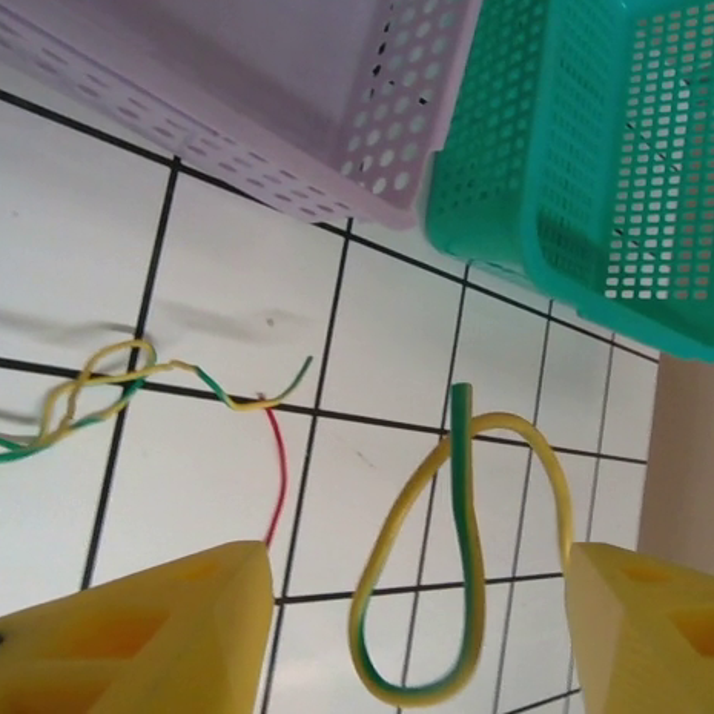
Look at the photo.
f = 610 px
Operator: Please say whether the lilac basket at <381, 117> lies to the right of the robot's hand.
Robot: nope
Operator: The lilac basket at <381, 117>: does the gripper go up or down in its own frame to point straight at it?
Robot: Shift up.
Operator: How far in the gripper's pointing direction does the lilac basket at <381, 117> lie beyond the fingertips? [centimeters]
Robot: Roughly 26.1 centimeters ahead of the tips.
